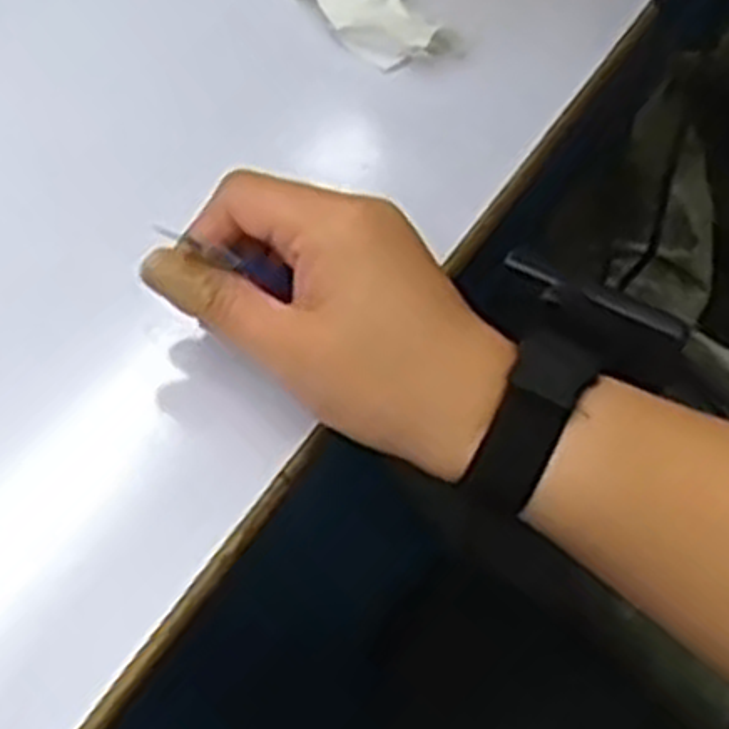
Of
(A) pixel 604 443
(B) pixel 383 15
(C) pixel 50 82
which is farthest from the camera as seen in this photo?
(C) pixel 50 82

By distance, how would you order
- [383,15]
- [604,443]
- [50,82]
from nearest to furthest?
[604,443] → [383,15] → [50,82]

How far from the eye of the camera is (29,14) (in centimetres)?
66.8

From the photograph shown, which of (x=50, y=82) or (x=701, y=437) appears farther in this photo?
(x=50, y=82)

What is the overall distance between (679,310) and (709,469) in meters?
0.390

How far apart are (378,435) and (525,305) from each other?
7.4 centimetres

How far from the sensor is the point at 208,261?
41.2 centimetres

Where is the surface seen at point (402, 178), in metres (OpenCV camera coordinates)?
(0.021, -0.104, 0.678)

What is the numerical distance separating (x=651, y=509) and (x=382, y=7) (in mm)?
258

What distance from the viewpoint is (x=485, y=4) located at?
59.2 centimetres

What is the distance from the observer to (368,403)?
410mm

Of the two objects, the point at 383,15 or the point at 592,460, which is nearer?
the point at 592,460

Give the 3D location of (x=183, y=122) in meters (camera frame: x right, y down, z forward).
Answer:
(-0.104, -0.139, 0.686)

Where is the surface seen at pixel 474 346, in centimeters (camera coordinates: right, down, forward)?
(3.6, -0.6, 40.8)

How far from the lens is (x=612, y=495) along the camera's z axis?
0.400 metres

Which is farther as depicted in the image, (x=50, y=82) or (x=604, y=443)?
(x=50, y=82)

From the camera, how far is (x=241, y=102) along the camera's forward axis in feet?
2.202

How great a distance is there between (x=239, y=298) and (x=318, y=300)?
0.028m

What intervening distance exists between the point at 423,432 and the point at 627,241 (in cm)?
37.9

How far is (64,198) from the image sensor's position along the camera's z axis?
714mm

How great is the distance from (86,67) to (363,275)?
1.169 feet

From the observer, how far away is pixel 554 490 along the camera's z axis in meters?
0.406

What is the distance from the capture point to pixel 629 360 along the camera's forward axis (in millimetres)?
434
